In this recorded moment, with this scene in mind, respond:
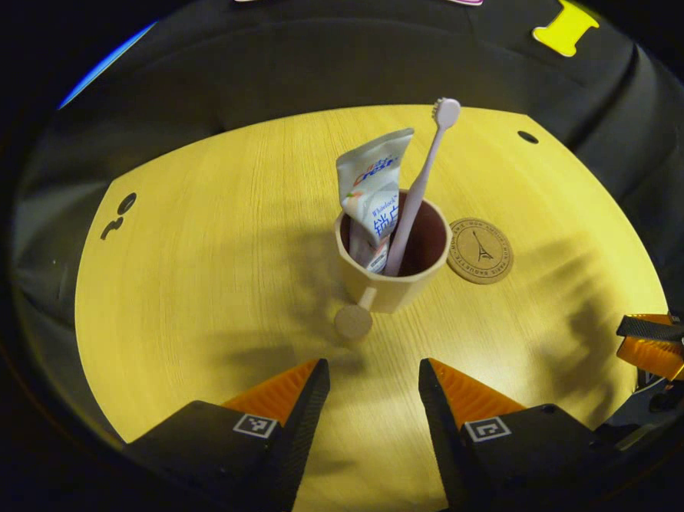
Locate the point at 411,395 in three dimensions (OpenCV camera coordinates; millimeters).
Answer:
(57, 144, 183)

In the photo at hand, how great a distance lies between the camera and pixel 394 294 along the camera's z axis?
158mm

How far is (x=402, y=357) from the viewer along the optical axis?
0.202 meters

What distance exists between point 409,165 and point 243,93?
320mm

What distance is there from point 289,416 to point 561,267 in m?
0.349

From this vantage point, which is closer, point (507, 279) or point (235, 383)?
point (235, 383)

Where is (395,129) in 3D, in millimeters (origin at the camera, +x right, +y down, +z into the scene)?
(85, -249, 366)

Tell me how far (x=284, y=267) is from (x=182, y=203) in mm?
219

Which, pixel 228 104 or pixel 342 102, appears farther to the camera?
pixel 342 102

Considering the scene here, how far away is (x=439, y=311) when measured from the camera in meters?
0.221

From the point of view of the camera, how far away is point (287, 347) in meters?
0.213

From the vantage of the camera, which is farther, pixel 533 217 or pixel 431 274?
pixel 533 217

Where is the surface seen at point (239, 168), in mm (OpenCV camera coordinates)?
(-164, -151, 336)

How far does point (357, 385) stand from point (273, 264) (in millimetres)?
161

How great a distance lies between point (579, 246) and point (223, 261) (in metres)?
0.493

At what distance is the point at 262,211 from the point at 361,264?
180mm

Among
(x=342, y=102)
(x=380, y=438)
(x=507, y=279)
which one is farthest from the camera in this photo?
(x=342, y=102)

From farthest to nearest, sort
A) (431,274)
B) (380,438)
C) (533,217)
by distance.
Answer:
(533,217) → (380,438) → (431,274)

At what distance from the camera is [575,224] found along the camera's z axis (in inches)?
10.19

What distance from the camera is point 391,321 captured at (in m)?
0.220

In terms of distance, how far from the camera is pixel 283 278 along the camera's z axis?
247 mm

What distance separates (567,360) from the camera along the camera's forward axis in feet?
0.558

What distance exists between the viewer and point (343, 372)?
0.200 metres
